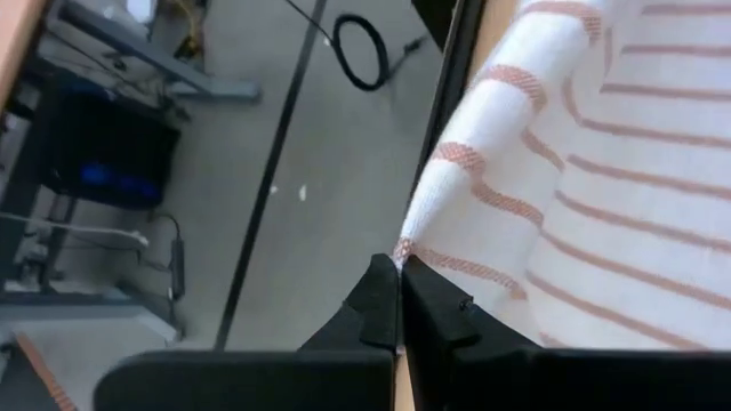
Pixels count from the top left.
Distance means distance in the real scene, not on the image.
distance from point column 120, row 228 to point column 82, row 244:
0.46 meters.
distance from point column 169, row 38 to point column 353, row 126:
1.67 meters.
distance from point column 192, row 31 to point column 118, row 121:
0.73 meters.
camera depth of point column 169, row 38:
2.38 meters.
depth gap point column 118, row 121 vs point column 353, row 126:
0.43 meters.
shallower of point column 82, row 244 and point column 364, row 279:
Point column 364, row 279.
